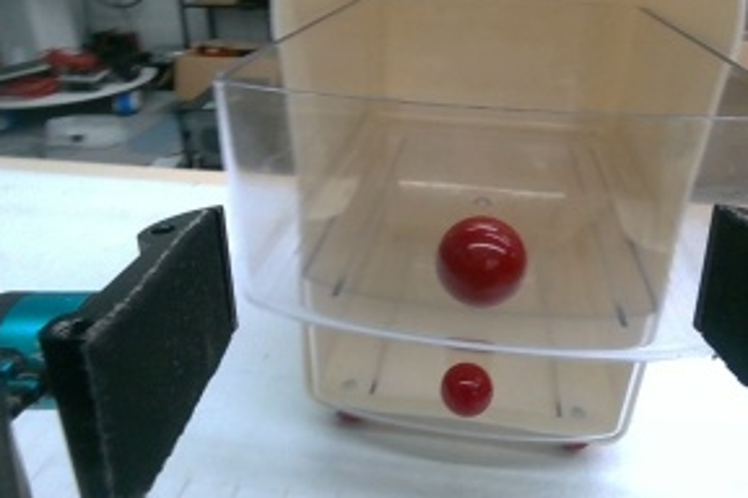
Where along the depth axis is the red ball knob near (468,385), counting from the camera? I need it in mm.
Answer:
184
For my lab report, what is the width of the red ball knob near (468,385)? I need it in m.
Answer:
0.016
